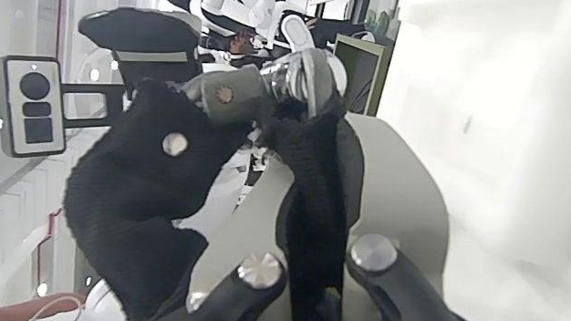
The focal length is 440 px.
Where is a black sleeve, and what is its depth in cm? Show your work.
Pixel: (125, 197)
Endpoints: (108, 284), (183, 94)
Apparent size = sqrt((183 - 108)**2 + (284 - 94)**2) = 204 px
True size ~ 5.3 cm
Depth = focal length * true size / apparent size = 440 * 5.3 / 204 = 11.4 cm
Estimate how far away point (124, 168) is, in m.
0.111
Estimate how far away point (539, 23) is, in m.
0.264
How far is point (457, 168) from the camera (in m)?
0.337
